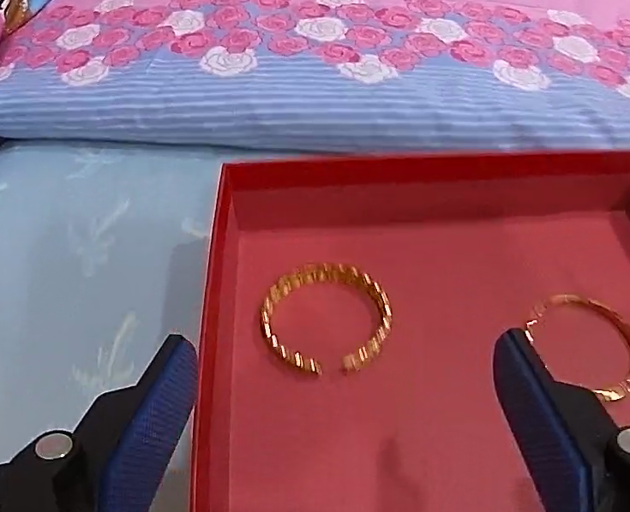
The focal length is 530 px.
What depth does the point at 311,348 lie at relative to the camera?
0.770ft

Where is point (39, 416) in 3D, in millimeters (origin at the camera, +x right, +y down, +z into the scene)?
(-128, 78, 215)

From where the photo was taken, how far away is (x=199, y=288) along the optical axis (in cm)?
26.1

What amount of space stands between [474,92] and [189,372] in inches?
10.26

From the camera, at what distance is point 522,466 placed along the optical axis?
19.5 cm

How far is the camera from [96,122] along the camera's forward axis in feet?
1.03

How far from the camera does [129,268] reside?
0.27 m

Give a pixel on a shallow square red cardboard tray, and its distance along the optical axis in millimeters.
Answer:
[209,413], 182 millimeters

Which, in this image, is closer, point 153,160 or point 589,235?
point 589,235

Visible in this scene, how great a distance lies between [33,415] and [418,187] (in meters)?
0.22

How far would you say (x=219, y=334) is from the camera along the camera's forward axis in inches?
8.28

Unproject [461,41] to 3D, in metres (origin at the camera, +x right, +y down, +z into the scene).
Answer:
(0.105, -0.153, 0.346)

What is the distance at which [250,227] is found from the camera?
0.27 meters

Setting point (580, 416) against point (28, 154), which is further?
point (28, 154)

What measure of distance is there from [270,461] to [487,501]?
0.290ft

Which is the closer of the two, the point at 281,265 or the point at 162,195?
the point at 281,265

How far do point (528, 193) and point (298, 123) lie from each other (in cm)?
13.7

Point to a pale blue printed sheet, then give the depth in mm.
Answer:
(42, 311), 252 mm

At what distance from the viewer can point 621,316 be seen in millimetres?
236

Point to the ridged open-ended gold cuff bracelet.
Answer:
[327,332]
